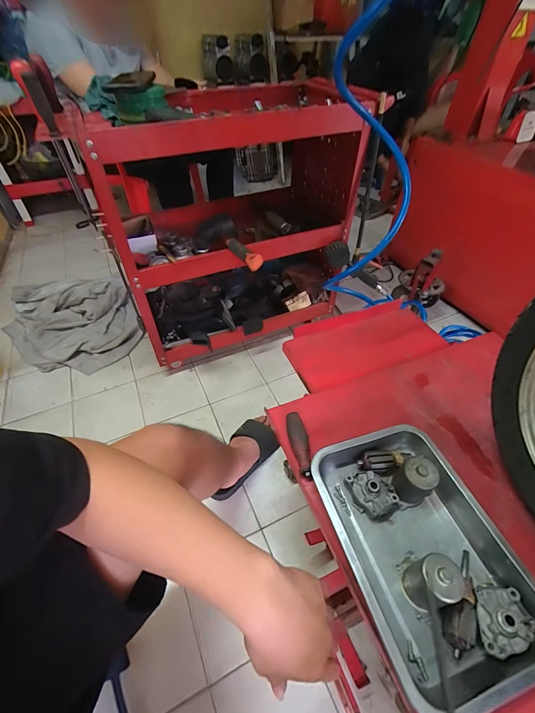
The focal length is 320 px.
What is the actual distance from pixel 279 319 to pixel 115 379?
0.615 metres

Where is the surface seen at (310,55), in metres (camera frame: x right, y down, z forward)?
(0.267, -1.849, 1.942)

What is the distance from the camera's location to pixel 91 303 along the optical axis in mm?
1314

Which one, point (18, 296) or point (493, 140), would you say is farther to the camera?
point (18, 296)

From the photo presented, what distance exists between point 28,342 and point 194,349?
68.3 cm

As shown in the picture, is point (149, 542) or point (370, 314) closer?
point (149, 542)

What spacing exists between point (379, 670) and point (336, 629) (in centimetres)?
11.0

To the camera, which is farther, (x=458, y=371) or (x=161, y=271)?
(x=161, y=271)

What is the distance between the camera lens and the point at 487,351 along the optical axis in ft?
2.265

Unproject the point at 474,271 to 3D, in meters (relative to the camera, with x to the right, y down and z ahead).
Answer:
(0.807, -0.332, 1.231)

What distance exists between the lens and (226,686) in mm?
585

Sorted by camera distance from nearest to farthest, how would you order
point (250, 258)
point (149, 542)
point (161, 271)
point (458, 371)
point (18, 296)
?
point (149, 542), point (458, 371), point (250, 258), point (161, 271), point (18, 296)

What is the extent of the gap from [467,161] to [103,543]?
5.024 ft

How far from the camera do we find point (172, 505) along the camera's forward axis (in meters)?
0.299

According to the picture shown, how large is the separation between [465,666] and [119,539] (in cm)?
42.0

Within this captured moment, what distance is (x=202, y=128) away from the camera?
0.639m

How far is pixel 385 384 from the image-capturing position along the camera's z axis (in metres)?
0.653

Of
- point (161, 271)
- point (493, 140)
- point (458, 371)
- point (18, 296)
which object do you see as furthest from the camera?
point (18, 296)

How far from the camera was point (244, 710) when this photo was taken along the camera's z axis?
56.6 cm

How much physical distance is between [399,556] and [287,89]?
1.113 metres

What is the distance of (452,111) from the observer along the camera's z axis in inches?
42.13

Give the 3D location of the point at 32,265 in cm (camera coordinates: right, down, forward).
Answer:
(-125.7, -48.4, 168.6)

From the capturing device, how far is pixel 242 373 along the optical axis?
1.108 metres
